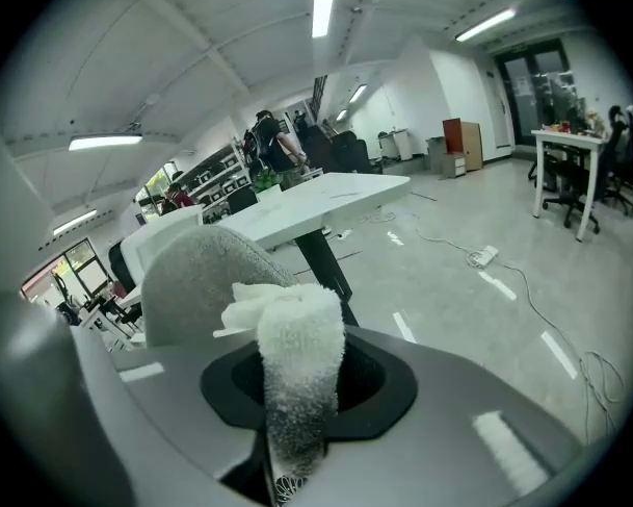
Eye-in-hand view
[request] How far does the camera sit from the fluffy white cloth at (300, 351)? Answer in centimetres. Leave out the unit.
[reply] 6.9
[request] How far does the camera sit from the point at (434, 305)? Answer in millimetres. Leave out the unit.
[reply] 721
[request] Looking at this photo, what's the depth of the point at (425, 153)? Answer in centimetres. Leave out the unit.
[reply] 274.3
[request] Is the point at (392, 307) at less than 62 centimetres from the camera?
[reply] no
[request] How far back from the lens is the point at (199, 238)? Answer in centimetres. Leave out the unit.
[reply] 14.2
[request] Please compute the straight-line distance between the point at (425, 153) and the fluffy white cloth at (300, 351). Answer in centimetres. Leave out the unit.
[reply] 430.9
